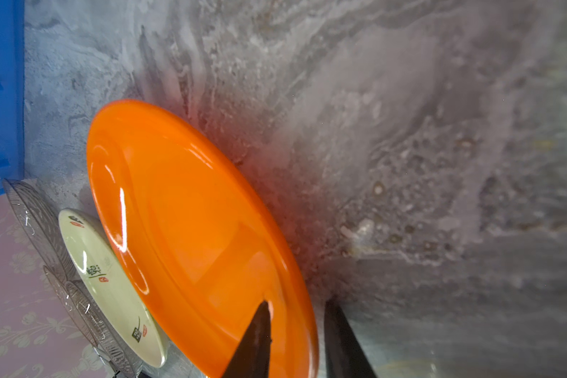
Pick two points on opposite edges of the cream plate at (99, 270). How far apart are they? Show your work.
True size ≈ 15.2 cm
Opposite edges: (66, 208), (158, 367)
Size in the image = √((158 − 66)² + (367 − 208)²) = 184 px
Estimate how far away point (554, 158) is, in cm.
4.7
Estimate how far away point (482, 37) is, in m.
0.047
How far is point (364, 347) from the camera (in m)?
0.093
